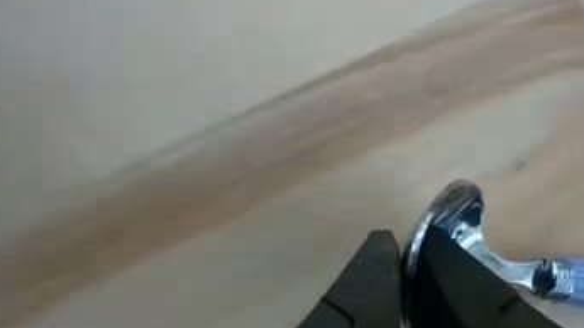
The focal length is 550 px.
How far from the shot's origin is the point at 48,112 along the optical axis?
3.91 inches

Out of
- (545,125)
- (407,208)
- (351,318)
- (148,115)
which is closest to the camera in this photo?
(351,318)

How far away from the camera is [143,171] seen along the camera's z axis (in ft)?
0.35

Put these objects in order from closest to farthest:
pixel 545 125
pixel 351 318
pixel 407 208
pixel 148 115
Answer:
pixel 351 318
pixel 148 115
pixel 407 208
pixel 545 125

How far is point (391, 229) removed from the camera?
135mm

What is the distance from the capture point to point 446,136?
5.55 inches

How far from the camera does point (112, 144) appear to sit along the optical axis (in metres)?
0.10

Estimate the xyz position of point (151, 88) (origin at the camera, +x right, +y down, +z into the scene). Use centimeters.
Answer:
(-2.6, -1.4, 10.7)

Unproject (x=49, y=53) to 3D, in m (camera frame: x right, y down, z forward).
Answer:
(-0.042, -0.019, 0.099)

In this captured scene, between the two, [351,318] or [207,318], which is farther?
[207,318]

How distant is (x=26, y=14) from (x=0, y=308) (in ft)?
0.17

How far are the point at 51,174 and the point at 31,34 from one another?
24 mm

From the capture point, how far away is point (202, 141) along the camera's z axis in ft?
0.37

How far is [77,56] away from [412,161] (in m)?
0.08

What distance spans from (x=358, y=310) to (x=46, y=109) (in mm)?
65

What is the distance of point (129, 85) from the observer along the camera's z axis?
0.10 meters

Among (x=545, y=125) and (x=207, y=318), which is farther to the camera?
(x=545, y=125)

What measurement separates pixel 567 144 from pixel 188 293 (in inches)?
4.83

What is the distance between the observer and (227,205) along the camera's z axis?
115mm

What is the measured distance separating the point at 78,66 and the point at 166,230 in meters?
0.03

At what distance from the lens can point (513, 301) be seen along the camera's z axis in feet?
0.24

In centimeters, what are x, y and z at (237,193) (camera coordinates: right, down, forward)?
(-1.1, 0.6, 11.6)

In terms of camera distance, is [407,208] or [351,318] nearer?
[351,318]
